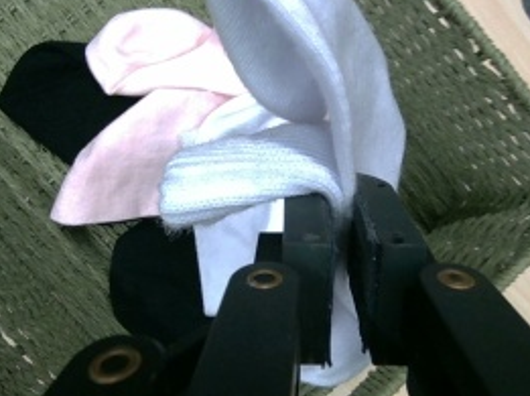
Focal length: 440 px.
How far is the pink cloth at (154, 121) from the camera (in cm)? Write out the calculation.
Real size ≈ 13.3 cm
Opposite edges: (133, 218), (178, 12)
Size in the image = √((178 − 133)² + (218 − 12)²) = 211 px
Depth = focal length × real size ÷ size in the image = 440 × 13.3 ÷ 211 = 27.7 cm
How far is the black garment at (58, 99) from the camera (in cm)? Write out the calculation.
Real size ≈ 5.1 cm
Opposite edges: (29, 130), (88, 69)
Size in the image = √((88 − 29)² + (130 − 69)²) = 85 px
Depth = focal length × real size ÷ size in the image = 440 × 5.1 ÷ 85 = 26.4 cm
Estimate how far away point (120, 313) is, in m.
0.272
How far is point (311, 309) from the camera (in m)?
0.080
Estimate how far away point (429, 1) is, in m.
0.208
